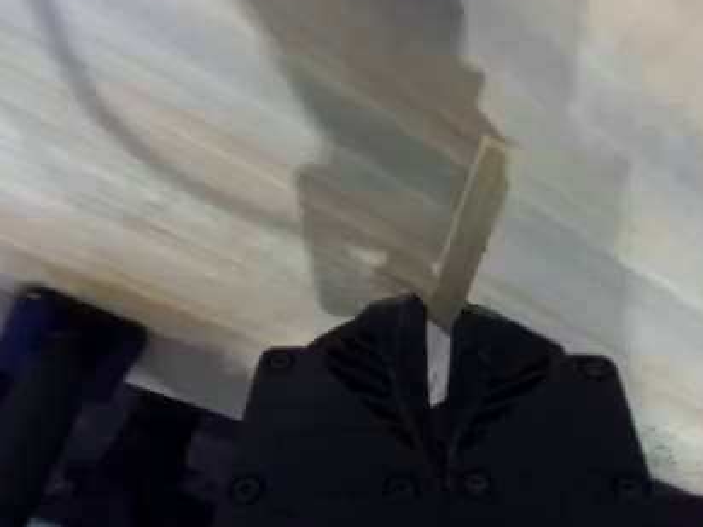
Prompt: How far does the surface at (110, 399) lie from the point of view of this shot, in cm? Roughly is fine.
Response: Roughly 26 cm.

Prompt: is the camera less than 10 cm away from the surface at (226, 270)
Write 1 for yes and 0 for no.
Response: 0

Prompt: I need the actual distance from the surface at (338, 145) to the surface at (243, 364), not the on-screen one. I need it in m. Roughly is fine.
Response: 0.12 m or so.

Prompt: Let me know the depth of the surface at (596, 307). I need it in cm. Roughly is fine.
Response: Around 23 cm.

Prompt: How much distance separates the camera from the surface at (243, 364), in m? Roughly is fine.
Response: It's about 0.27 m away.

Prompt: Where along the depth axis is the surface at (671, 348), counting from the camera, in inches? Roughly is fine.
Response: I'd estimate 10 in.

